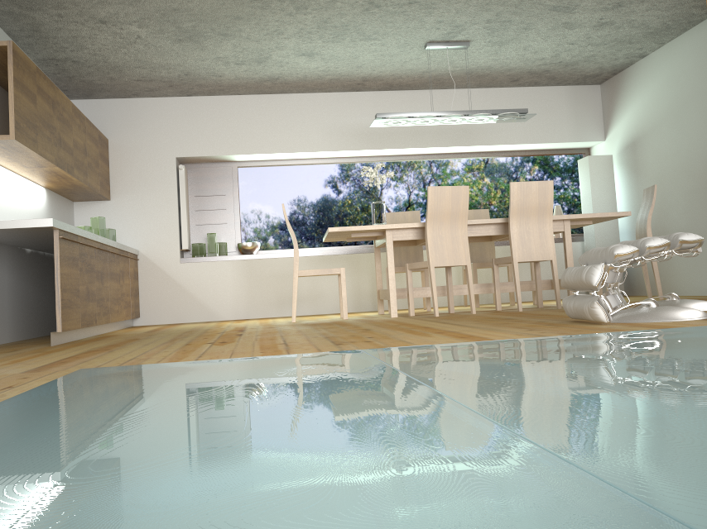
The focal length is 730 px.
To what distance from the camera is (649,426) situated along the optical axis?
1196 millimetres

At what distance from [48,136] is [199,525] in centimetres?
527

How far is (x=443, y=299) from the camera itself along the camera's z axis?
8158 mm

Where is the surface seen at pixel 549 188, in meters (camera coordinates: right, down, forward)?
(1.55, -0.61, 5.81)

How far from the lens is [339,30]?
20.2ft

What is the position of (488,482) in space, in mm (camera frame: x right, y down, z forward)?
(165, 268, 916)

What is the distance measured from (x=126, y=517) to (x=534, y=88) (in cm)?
823

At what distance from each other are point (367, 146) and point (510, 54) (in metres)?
1.84

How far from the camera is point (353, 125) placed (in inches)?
319

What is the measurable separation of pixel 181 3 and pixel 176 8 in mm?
104

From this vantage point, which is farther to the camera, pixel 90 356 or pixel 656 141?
pixel 656 141

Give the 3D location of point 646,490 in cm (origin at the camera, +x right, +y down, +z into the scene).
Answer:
(33, 26, 85)

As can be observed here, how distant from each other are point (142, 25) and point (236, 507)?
5573 mm

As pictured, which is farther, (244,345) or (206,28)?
(206,28)

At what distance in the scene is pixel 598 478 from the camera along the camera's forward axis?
0.90 meters

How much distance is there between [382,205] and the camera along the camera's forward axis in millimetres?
6458

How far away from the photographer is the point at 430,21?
6.08m

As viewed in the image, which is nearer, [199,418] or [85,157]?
[199,418]

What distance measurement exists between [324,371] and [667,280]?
605 cm

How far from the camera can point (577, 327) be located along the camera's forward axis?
11.7 feet

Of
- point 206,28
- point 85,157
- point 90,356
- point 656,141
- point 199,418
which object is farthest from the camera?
point 656,141

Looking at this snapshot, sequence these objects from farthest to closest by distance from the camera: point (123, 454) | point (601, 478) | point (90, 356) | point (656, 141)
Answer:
point (656, 141)
point (90, 356)
point (123, 454)
point (601, 478)

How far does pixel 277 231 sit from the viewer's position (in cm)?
838
